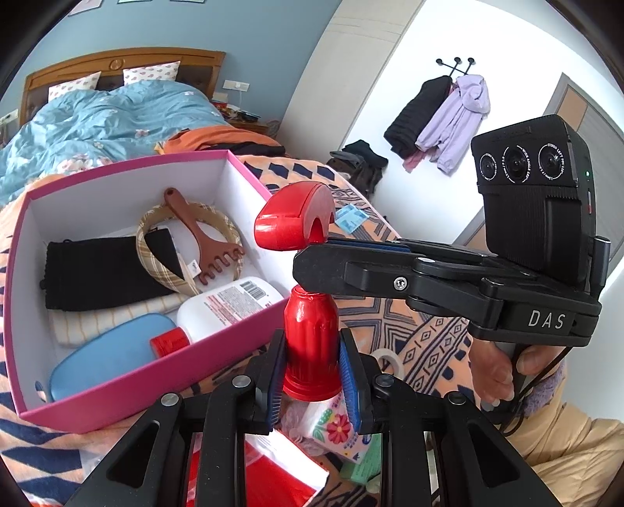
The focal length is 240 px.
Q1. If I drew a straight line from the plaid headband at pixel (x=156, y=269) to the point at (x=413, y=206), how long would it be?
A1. 62.8 inches

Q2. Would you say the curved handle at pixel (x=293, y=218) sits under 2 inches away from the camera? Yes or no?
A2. no

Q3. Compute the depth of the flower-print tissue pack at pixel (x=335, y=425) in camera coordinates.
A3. 6.9 inches

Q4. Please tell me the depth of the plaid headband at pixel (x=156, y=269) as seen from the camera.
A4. 8.4 inches

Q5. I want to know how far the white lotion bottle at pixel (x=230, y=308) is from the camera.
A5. 8.6 inches

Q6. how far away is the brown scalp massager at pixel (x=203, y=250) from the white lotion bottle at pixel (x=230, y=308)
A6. 4.0 inches

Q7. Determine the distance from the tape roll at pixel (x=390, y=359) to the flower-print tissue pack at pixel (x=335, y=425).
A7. 6.7 inches

